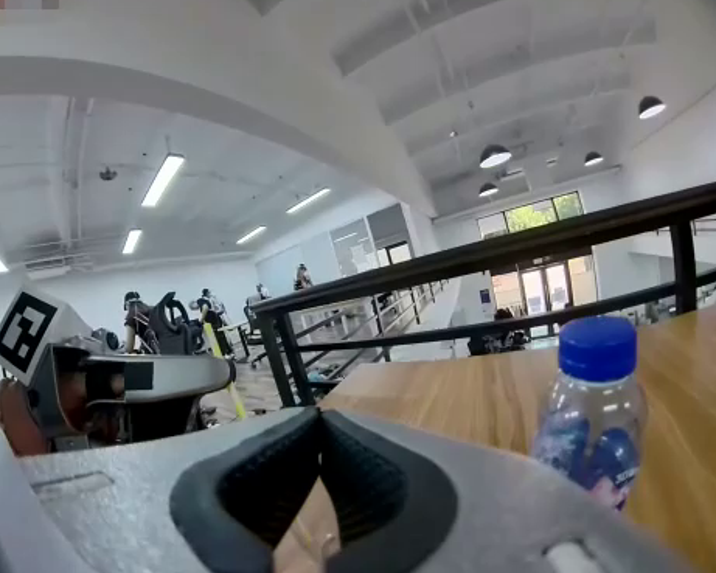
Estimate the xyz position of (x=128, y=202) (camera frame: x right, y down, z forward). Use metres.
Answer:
(-4.604, -1.821, 3.280)

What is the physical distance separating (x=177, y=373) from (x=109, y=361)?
51 mm

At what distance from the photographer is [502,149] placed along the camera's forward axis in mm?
3284

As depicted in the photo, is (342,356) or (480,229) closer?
(342,356)

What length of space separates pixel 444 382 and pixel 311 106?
7.982 feet

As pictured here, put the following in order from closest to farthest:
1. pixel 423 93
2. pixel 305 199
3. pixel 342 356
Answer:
pixel 342 356, pixel 423 93, pixel 305 199

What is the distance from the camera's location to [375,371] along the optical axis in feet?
2.081

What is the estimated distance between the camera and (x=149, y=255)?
4.715m

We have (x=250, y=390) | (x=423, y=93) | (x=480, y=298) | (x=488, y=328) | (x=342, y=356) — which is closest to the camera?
(x=488, y=328)

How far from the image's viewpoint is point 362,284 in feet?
2.610

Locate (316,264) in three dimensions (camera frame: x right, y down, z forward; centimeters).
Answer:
(-101.3, -53.8, 565.5)

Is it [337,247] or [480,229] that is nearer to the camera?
[337,247]

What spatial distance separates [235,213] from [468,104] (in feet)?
19.952

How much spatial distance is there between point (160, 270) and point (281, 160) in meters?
4.404

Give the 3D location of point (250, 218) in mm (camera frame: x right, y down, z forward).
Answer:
(-2981, -1983, 6065)

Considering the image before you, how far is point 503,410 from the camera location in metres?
0.336

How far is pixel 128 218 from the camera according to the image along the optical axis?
146.81 inches

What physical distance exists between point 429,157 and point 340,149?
15.126 ft

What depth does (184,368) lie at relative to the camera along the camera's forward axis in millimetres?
133

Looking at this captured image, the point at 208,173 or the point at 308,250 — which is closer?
the point at 208,173

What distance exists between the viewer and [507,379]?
16.56 inches

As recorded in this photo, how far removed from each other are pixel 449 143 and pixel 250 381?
6664 millimetres

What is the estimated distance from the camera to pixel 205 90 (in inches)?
36.00
